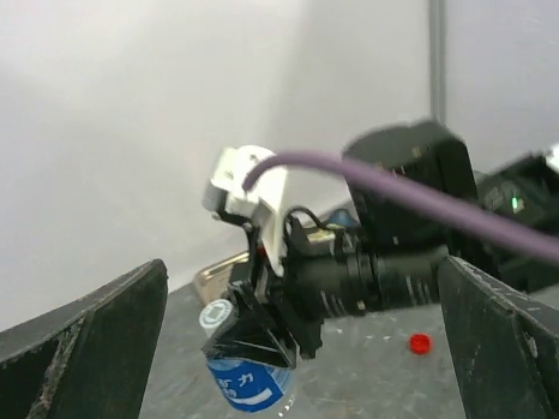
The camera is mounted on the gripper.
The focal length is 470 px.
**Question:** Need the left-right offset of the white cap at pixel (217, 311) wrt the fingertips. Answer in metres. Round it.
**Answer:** left: 0.07 metres

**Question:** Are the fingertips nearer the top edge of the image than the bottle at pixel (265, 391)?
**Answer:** yes

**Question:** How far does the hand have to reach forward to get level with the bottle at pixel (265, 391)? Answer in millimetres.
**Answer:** 52 millimetres

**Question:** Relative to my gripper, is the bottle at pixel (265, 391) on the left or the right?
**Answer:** left

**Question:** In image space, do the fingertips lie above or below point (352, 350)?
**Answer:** above

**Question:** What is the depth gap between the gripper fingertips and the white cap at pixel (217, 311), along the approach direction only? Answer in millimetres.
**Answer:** 95 millimetres

